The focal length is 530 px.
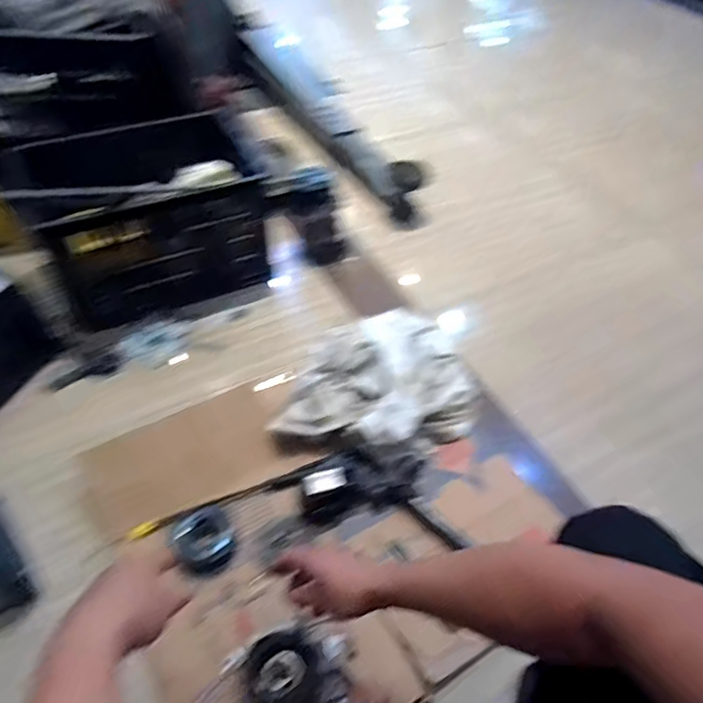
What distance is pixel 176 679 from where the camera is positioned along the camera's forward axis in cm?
74.9

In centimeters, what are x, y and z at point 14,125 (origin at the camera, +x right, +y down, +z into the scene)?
(-87.9, -58.6, 147.1)

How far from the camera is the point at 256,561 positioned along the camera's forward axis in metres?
0.850

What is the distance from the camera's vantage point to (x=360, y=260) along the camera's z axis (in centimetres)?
142.6

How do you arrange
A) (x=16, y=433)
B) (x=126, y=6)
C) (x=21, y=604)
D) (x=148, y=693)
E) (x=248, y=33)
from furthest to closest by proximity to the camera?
1. (x=248, y=33)
2. (x=126, y=6)
3. (x=16, y=433)
4. (x=21, y=604)
5. (x=148, y=693)

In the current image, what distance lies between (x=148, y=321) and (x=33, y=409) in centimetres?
30.9

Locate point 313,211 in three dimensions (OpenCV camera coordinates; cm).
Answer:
(-9.4, -35.5, 138.5)

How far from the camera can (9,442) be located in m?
1.119

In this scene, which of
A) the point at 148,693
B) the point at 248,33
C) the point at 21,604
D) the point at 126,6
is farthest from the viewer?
the point at 248,33

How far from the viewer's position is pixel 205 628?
79.8 centimetres

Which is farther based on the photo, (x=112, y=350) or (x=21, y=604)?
(x=112, y=350)

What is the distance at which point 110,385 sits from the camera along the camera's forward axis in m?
1.219

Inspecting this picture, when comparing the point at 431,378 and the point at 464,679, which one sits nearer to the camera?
the point at 464,679

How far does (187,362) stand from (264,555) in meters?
0.579

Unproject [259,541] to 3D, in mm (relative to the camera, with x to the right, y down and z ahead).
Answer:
(-152, 315, 861)

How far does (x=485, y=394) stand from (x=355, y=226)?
0.650 m

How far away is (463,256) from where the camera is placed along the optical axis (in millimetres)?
1761

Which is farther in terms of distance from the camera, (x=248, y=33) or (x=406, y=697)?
(x=248, y=33)

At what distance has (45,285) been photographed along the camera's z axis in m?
1.209

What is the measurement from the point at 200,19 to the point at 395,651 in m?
2.222

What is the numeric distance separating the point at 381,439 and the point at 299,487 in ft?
0.553

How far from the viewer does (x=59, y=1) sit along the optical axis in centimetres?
135.8

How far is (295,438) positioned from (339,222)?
717 millimetres
